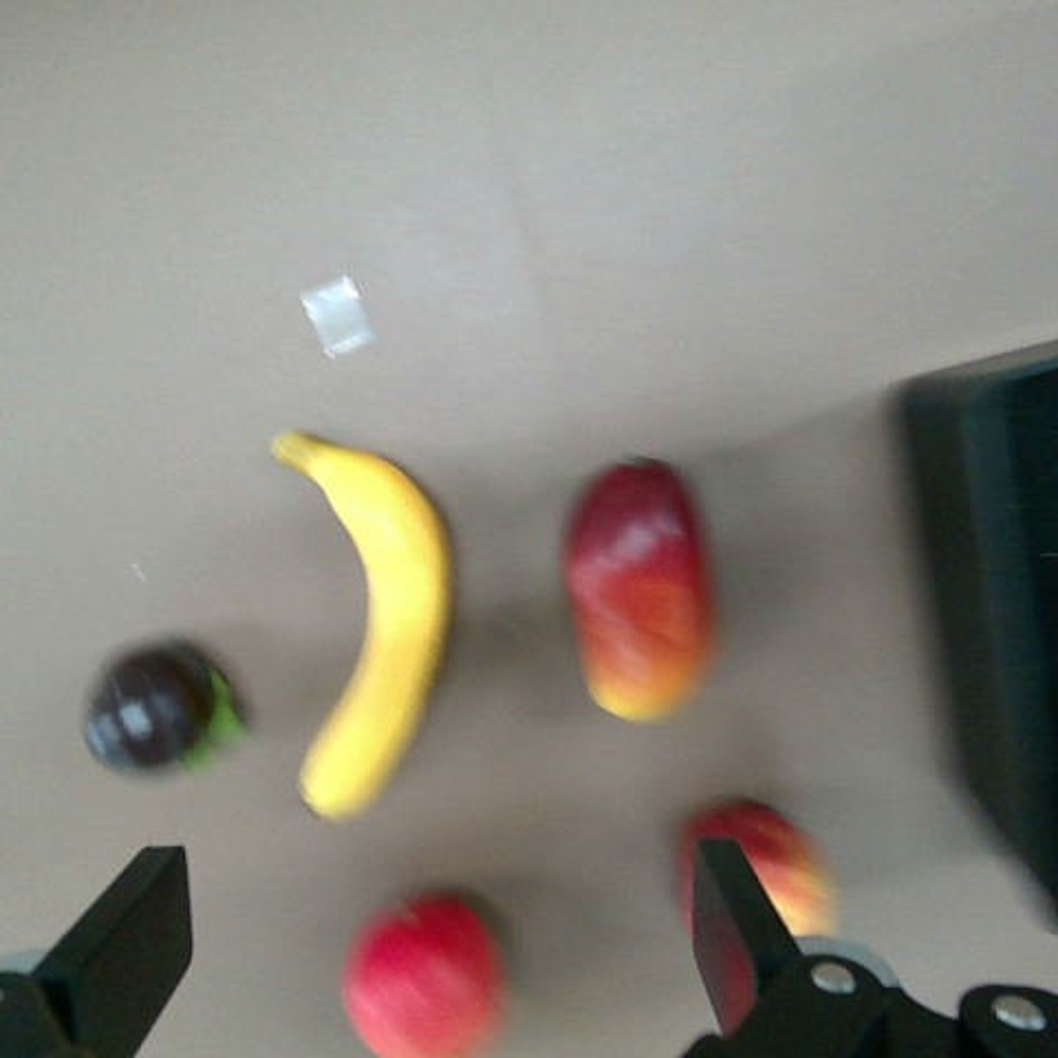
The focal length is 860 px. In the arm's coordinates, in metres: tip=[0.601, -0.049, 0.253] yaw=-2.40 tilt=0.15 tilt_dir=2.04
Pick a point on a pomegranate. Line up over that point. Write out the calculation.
Pomegranate: at (424, 975)
Where the gripper would land: (500, 540)
Offset right in the picture ~ -0.039 m
Offset up in the picture ~ -0.201 m
Picture right, in the arm's axes = (cos(yaw), sin(yaw)) = (cos(-2.40), sin(-2.40)) = (-0.737, -0.675)
Picture up, in the arm's axes = (-sin(yaw), cos(yaw)) = (0.675, -0.737)
Move = offset right * picture right + offset up * picture up = -0.039 * (-0.737, -0.675) + (-0.201) * (0.675, -0.737) = (-0.107, 0.174) m
New position = tip + move = (0.601, -0.049) + (-0.107, 0.174) = (0.494, 0.125) m
Distance to move = sqrt((-0.107)**2 + 0.174**2) = 0.204 m
Lined up before the move (within 0.02 m)? 0.204 >= 0.02, so no
